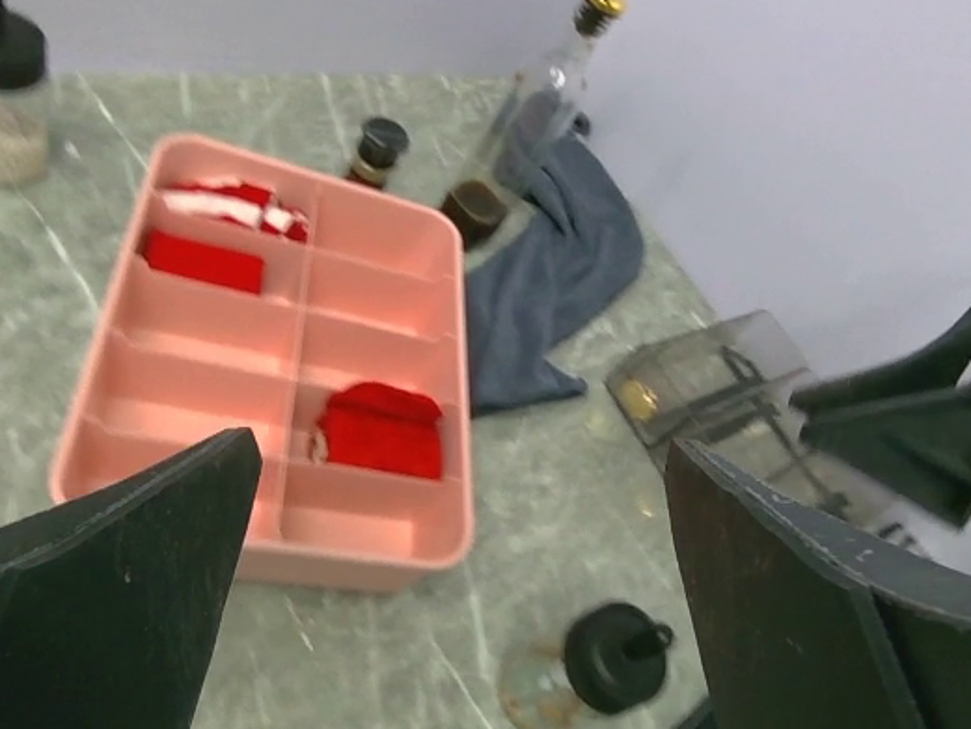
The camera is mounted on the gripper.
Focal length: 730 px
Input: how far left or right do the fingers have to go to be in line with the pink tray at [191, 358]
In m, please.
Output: 0.183 meters left
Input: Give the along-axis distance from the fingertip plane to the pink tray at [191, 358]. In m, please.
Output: 0.207 meters
